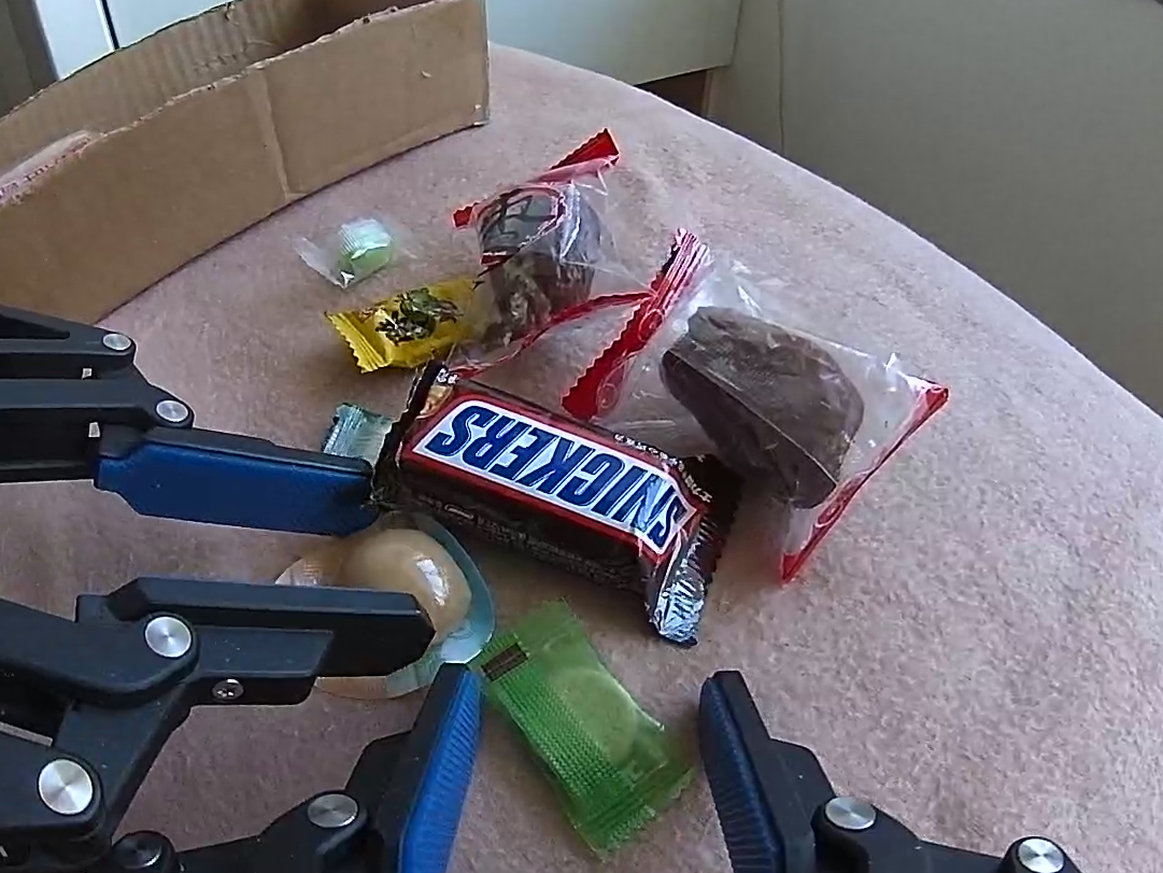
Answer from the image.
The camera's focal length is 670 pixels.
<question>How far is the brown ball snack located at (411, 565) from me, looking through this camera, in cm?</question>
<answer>About 13 cm from the camera.</answer>
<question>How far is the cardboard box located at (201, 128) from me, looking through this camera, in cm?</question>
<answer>About 16 cm from the camera.</answer>
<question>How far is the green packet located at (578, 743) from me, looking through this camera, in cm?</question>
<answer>About 12 cm from the camera.</answer>
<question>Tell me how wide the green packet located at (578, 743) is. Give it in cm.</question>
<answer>Probably around 2 cm.</answer>
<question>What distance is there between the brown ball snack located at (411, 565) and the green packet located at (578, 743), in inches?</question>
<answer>Roughly 2 in in a straight line.</answer>
